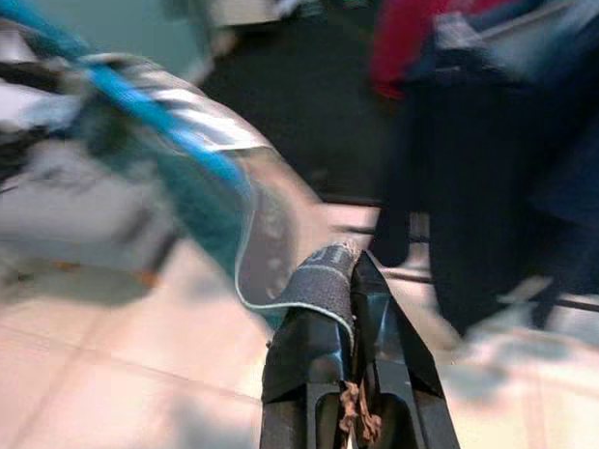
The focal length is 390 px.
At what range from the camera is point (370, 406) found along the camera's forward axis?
0.212ft

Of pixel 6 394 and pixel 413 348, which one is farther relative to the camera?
pixel 6 394

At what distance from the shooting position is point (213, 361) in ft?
2.917

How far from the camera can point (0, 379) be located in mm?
930

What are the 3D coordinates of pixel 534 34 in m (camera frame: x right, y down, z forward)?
(0.206, -0.166, 0.338)

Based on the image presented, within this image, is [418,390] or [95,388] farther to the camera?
[95,388]

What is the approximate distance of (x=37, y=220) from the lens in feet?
2.834

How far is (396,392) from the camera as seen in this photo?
0.206 feet

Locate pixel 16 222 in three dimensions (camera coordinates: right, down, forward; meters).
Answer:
(-0.647, -0.005, 0.882)

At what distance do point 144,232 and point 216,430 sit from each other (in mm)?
449

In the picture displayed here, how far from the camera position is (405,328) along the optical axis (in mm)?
72

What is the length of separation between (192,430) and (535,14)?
875 mm

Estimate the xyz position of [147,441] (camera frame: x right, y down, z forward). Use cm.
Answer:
(-31.4, 44.8, 80.1)

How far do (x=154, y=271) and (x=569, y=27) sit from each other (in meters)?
0.968

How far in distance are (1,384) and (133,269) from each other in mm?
413

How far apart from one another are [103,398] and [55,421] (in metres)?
0.108

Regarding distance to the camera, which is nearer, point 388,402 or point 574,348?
point 388,402

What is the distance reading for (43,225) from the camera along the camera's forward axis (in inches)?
34.07

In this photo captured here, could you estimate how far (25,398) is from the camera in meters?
0.890

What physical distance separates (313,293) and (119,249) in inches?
34.70

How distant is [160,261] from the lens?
1.030m
